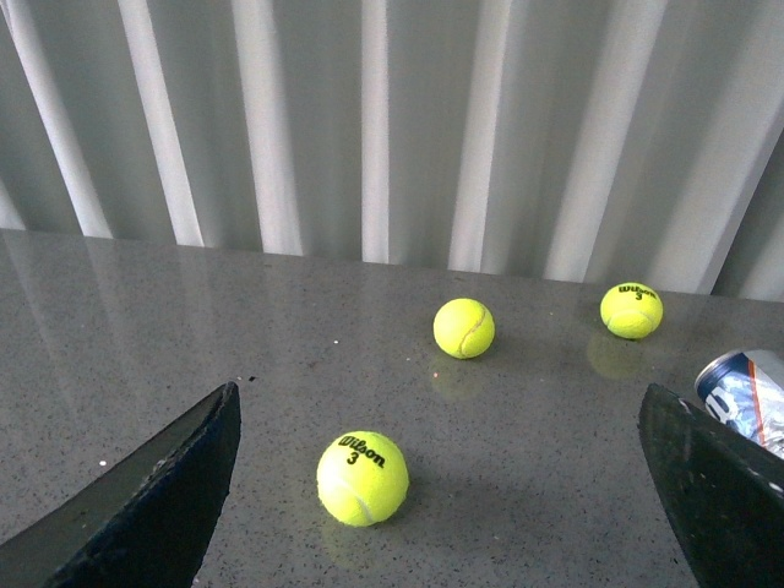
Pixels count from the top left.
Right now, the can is 373 mm from the gripper tips.
